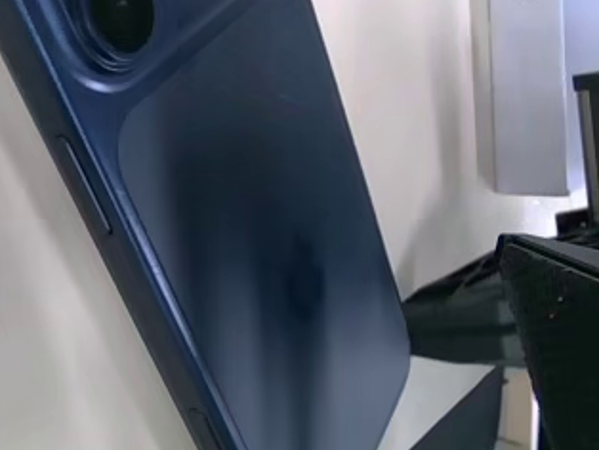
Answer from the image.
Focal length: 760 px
Q1. What distance separates the spot at pixel (x=563, y=182) from the camera?
A1. 11.7 inches

Q2. Which is closer to the camera if you compare the spot at pixel (x=552, y=279) and the spot at pixel (x=334, y=346)?
A2. The spot at pixel (x=552, y=279)

Q3. Which object, the spot at pixel (x=296, y=433) or the spot at pixel (x=483, y=29), has more distance to the camera?
A3. The spot at pixel (x=483, y=29)

